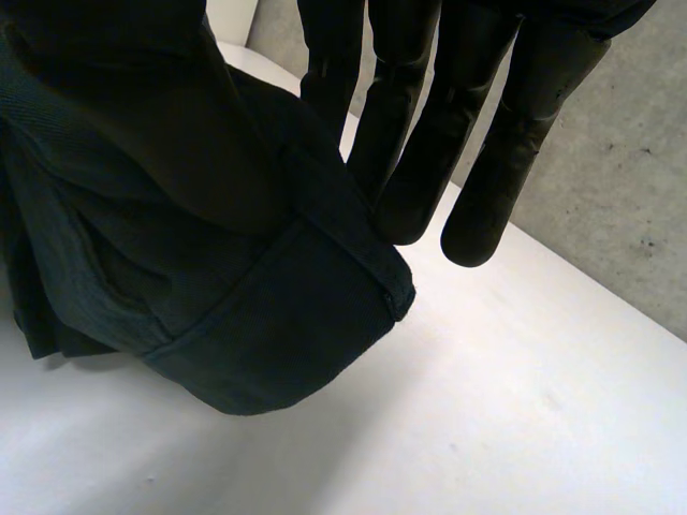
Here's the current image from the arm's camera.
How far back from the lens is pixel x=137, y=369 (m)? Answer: 0.184 m
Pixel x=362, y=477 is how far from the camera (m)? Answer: 0.188 m
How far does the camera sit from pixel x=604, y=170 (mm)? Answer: 545 mm
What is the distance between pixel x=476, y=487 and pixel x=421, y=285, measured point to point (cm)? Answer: 16.6 cm
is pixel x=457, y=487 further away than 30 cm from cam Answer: no
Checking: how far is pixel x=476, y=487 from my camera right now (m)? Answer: 0.209 m
